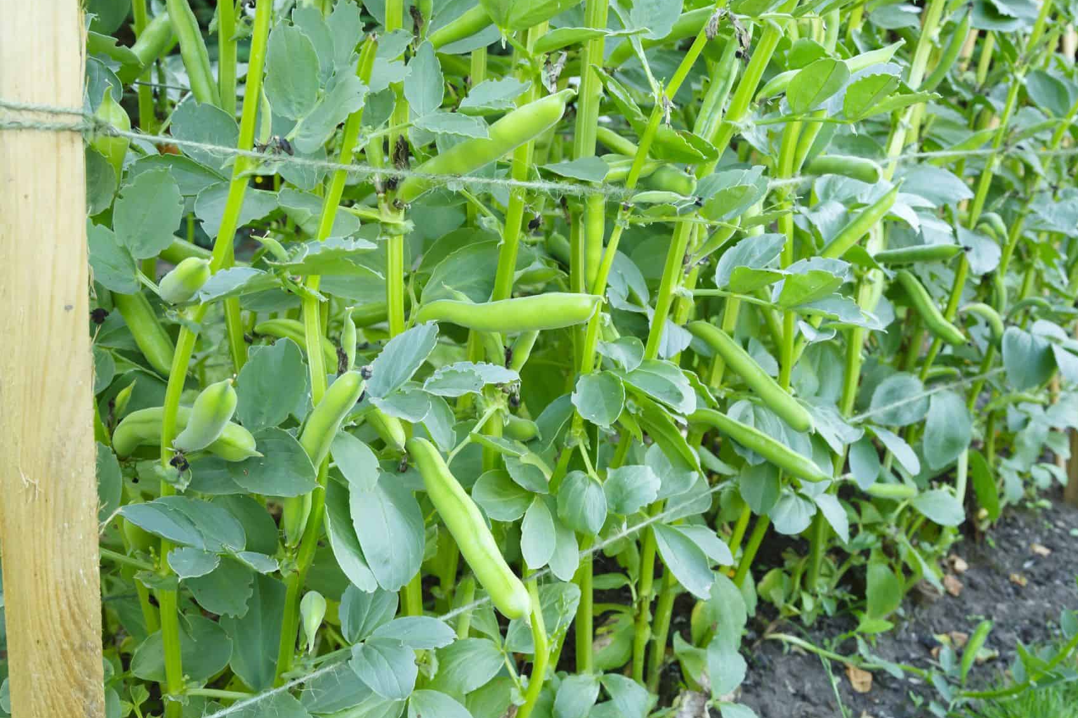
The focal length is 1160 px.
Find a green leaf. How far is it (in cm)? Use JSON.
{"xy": [388, 530], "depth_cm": 77.8}
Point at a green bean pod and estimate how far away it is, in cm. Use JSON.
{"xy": [514, 312], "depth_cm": 77.4}
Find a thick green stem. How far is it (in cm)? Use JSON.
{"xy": [533, 680], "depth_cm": 88.3}
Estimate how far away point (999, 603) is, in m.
1.633
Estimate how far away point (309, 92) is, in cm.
71.2
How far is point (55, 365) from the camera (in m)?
0.715
